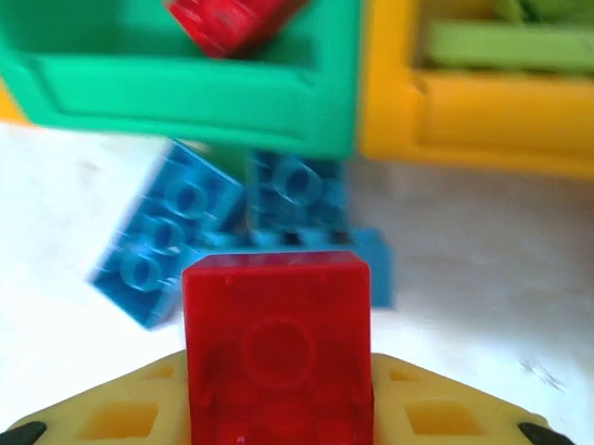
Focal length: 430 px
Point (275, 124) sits 129 millimetres from the camera.
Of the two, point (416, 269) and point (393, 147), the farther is point (416, 269).
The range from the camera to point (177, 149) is 151 millimetres.
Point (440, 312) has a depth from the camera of 154 millimetres.
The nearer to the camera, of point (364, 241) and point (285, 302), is point (285, 302).
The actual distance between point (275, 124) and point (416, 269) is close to 73 millimetres.
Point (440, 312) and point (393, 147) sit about 66 millimetres from each other.
